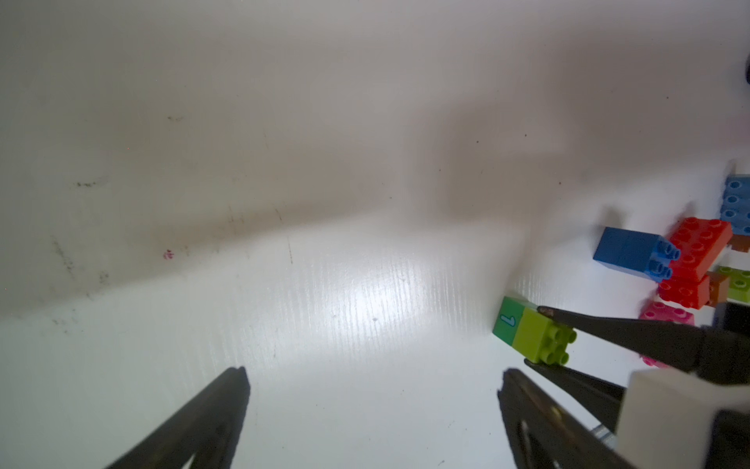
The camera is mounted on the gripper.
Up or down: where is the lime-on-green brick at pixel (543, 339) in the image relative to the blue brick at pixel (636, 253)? down
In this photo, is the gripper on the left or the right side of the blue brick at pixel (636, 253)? left
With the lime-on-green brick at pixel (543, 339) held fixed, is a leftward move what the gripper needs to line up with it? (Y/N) N.
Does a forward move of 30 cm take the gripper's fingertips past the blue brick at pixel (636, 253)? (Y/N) Y.
